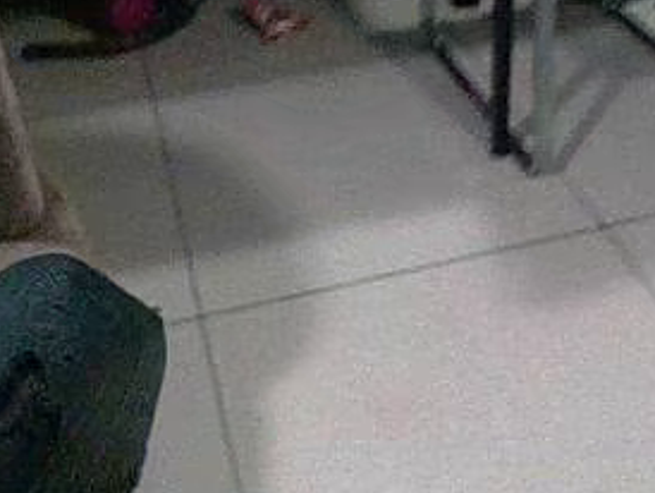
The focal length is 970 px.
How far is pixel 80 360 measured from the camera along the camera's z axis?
0.081 m

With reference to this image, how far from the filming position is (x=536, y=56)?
132.2 centimetres

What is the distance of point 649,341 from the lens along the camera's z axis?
1.134 m

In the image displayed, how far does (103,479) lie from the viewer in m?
0.085

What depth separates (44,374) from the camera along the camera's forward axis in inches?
2.99

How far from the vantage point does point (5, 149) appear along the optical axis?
73.4 cm

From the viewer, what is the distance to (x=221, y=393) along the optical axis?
113.5 centimetres

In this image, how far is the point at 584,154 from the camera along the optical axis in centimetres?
143.1

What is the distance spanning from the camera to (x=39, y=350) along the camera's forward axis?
78mm
